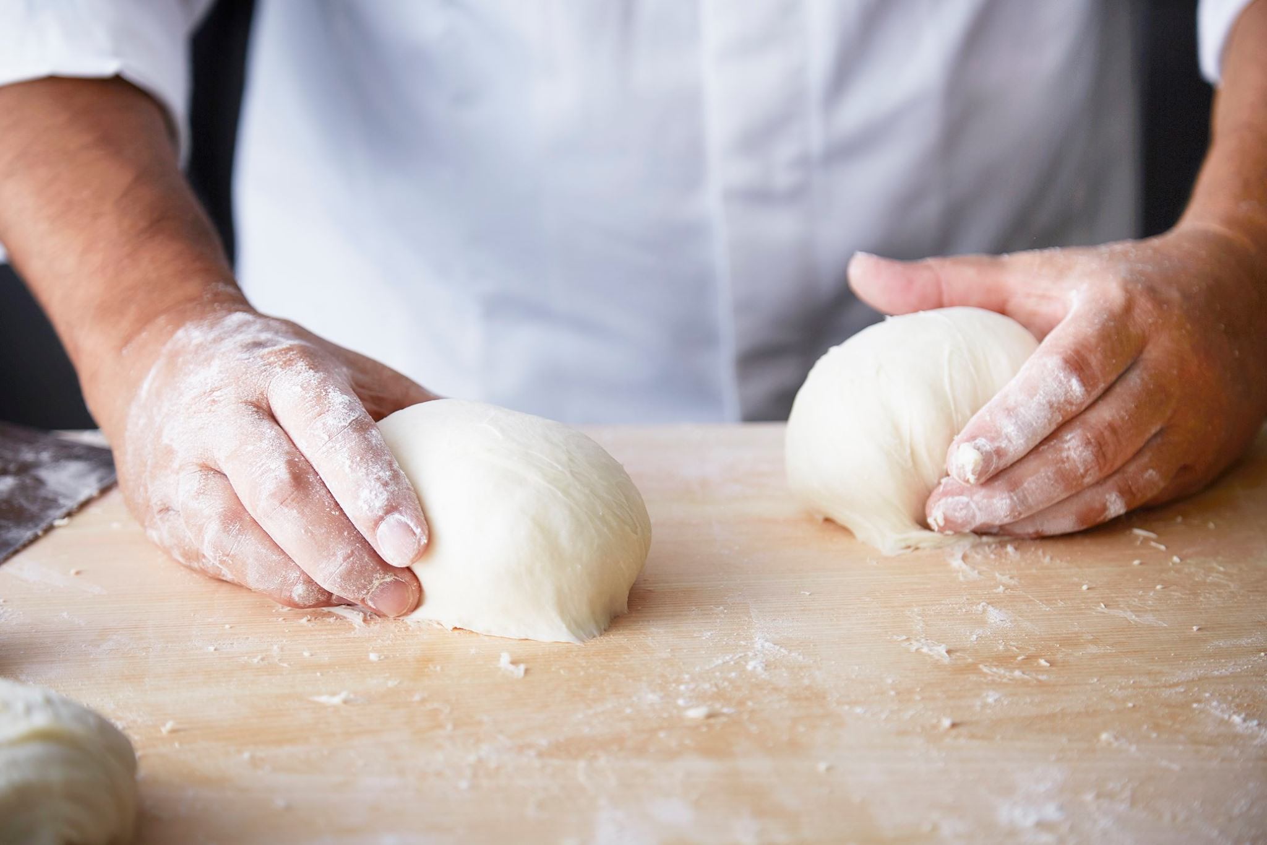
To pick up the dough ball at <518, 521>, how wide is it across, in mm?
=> 120 mm
